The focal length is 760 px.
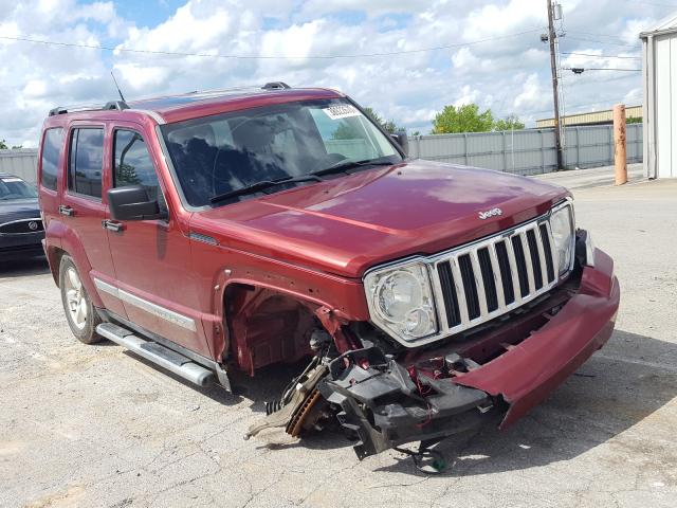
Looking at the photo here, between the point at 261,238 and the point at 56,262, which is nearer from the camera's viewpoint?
the point at 261,238

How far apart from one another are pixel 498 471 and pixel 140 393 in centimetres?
293

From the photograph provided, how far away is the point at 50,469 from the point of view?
436 cm

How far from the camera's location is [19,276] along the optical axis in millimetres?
11758

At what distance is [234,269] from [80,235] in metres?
2.52

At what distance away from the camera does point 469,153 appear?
1534 inches

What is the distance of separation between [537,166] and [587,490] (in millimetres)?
41257

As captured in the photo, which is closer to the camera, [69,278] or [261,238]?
[261,238]

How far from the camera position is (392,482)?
3.72 metres

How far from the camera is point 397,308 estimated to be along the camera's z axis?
11.9ft

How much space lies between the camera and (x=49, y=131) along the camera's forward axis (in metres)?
7.09

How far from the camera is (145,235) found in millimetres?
5121

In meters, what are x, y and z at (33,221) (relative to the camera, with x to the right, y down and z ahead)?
(-4.72, -0.50, 11.79)

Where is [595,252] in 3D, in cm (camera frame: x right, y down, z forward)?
(165, -1, 490)

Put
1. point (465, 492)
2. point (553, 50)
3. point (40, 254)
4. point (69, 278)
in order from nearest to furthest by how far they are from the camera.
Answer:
point (465, 492) → point (69, 278) → point (40, 254) → point (553, 50)

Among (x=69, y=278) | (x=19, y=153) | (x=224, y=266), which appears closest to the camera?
(x=224, y=266)

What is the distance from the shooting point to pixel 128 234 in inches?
212

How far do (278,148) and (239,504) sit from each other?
7.92 ft

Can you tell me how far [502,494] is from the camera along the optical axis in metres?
3.46

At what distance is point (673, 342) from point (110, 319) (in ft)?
14.5

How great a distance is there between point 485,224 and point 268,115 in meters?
2.11

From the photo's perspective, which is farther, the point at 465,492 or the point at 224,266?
the point at 224,266

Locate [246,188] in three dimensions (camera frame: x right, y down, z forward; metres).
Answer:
(-0.57, -0.41, 4.77)
